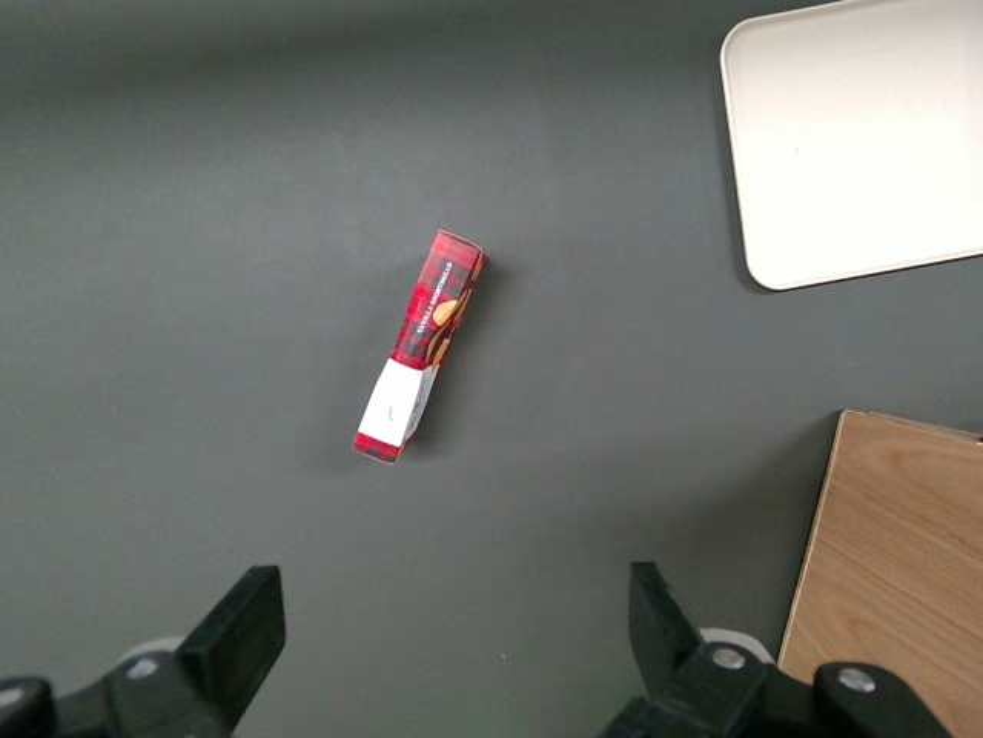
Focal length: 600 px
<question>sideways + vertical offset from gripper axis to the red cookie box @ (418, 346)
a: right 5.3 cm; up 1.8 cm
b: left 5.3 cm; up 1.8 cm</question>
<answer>b: left 5.3 cm; up 1.8 cm</answer>
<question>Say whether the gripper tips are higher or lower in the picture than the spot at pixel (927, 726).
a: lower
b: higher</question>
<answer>b: higher</answer>
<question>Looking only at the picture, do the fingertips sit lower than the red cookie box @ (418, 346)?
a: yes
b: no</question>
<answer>a: yes</answer>
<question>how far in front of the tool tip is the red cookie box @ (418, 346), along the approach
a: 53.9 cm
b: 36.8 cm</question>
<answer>b: 36.8 cm</answer>
